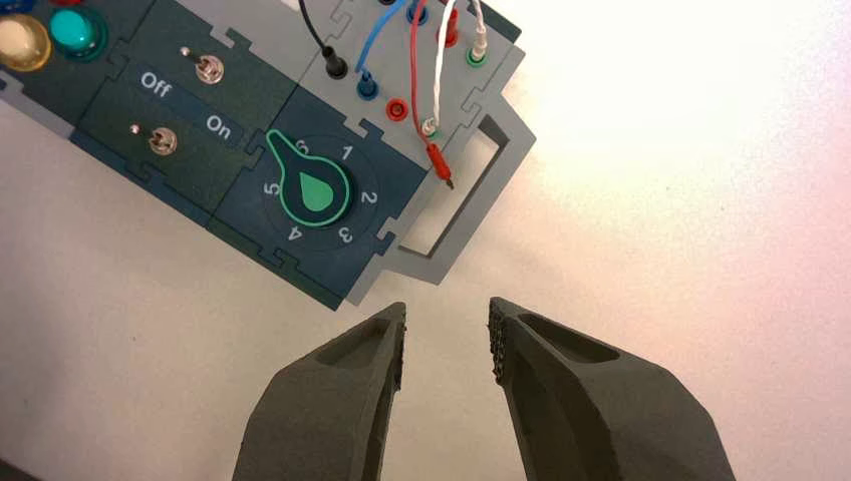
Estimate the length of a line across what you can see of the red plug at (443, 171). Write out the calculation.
Real size ≈ 3.2 cm
Edge pixels: (429, 143), (451, 187)
Size in the image = sqrt((451 - 429)^2 + (187 - 143)^2) = 49 px
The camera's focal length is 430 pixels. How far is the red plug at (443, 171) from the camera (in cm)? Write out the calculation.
Distance from the camera = focal length * real size / size in the image = 430 * 3.2 / 49 = 28.1 cm
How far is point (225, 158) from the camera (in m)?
0.27
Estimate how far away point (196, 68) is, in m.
0.26
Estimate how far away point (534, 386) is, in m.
0.10
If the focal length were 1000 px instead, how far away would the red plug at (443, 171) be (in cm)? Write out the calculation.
Distance from the camera = focal length * real size / size in the image = 1000 * 3.2 / 49 = 65.3 cm
